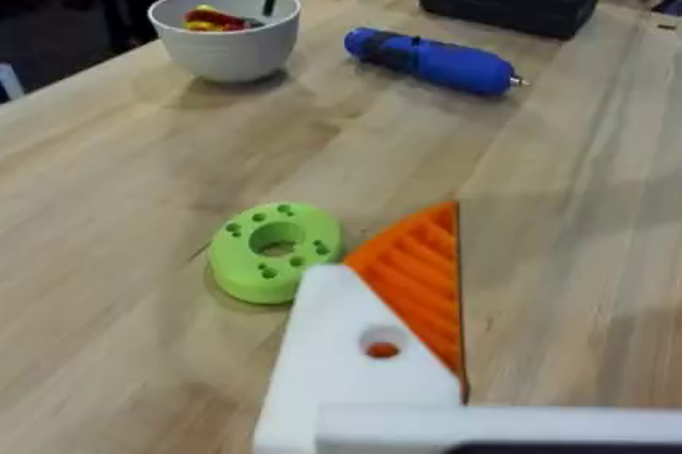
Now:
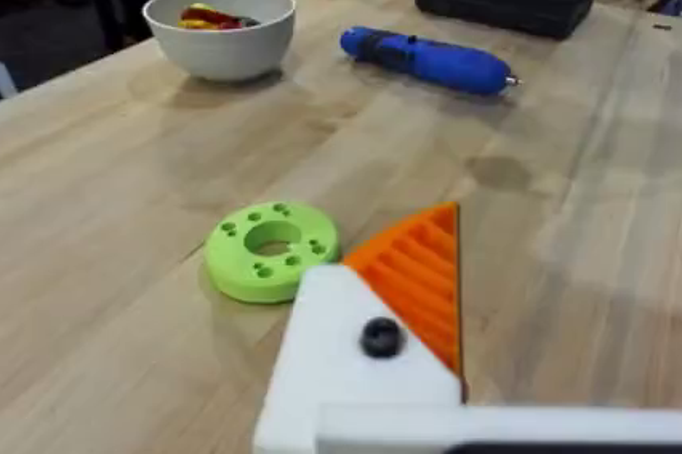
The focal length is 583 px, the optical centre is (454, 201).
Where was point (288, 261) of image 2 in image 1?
[293, 262]
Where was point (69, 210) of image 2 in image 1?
[76, 211]
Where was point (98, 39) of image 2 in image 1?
[104, 41]
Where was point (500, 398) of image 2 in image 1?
[503, 400]
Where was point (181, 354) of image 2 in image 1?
[186, 354]
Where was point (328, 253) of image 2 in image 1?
[332, 253]
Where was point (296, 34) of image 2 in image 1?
[301, 35]
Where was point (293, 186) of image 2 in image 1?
[298, 186]
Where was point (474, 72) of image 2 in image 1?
[478, 73]
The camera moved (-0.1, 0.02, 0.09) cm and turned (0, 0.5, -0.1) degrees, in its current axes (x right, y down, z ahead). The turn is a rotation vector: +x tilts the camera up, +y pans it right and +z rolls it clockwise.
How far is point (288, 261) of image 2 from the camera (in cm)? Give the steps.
Match in image 1: (293, 262)
Lens distortion: small
With the camera's turn undone = (293, 262) rotated by (0, -0.5, 0.1) degrees = (287, 262)
Disparity in x = 287 - 288 = -1 px, too small to triangulate
Depth ≈ 38.5 cm
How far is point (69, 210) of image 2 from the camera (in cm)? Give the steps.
Match in image 1: (76, 211)
Lens distortion: small
With the camera's turn undone = (76, 211) rotated by (0, -0.5, 0.1) degrees = (69, 210)
Disparity in x = 69 - 69 = 0 px, too small to triangulate
Depth ≈ 44.2 cm
